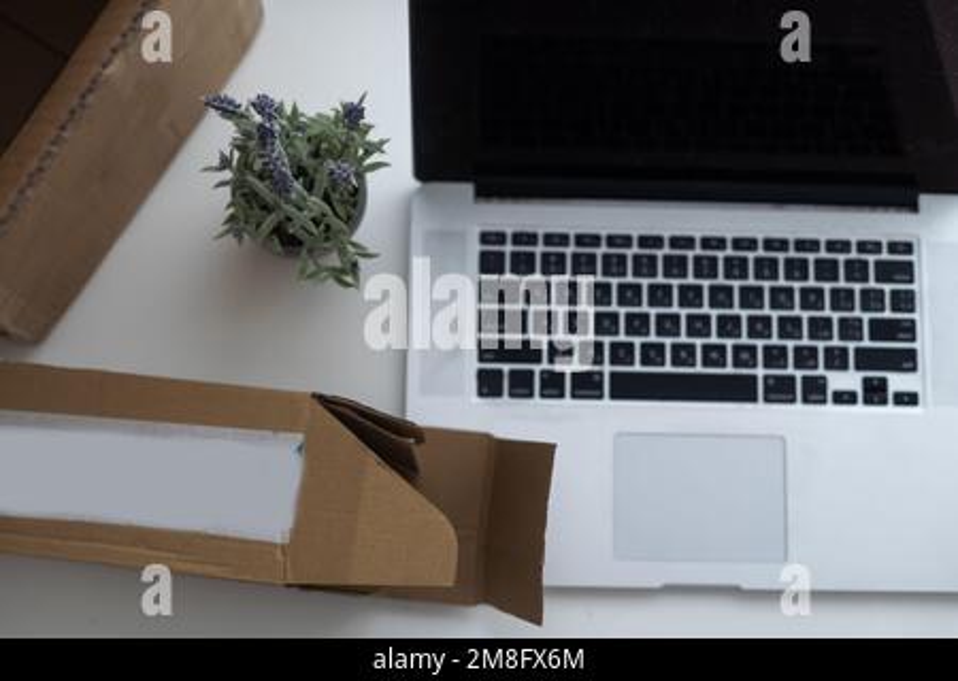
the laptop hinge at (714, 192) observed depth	97.1 centimetres.
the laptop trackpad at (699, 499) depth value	96.4 centimetres.
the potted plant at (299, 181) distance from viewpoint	91.1 centimetres.
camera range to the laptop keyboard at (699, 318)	96.5 centimetres.
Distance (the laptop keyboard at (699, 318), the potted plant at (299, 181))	26.0 centimetres.
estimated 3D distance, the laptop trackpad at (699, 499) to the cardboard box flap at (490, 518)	13.0 centimetres.
